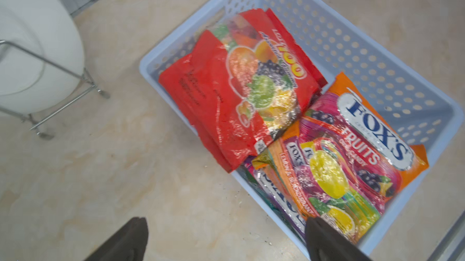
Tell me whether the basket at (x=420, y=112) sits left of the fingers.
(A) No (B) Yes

(A) No

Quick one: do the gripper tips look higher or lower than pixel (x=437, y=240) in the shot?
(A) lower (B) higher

(B) higher

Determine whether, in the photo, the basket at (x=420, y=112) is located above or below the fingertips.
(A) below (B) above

(B) above

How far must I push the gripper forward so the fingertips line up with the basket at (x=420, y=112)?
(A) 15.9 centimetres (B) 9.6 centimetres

(A) 15.9 centimetres

